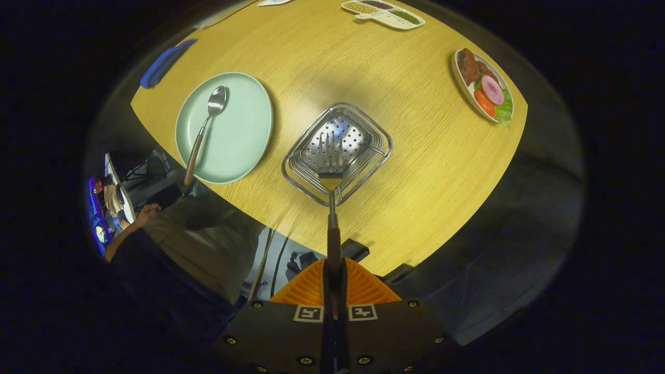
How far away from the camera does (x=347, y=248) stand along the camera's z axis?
0.327 metres

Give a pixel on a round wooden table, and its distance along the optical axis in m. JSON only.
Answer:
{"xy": [415, 171], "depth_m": 0.264}

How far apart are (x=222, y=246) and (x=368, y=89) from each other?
0.522 metres

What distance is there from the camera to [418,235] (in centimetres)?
32.9

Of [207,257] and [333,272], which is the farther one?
[207,257]

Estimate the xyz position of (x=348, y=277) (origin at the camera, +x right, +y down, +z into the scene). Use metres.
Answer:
(0.008, 0.066, 0.105)

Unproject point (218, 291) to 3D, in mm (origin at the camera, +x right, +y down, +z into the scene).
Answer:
(-265, 253, 250)

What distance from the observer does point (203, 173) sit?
23.9 cm

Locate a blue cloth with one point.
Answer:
(166,62)

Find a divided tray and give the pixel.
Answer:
(384, 14)

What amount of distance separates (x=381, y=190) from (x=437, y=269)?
0.339 metres

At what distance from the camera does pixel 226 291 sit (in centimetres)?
27.5

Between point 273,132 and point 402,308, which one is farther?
point 273,132

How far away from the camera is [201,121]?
206 millimetres

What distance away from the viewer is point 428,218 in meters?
0.309

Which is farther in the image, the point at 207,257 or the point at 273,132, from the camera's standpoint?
the point at 207,257

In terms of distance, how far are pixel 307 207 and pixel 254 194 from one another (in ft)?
0.332

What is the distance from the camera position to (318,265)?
124 millimetres

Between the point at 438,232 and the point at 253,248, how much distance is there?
1.806ft

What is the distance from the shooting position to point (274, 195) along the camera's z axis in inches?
11.15
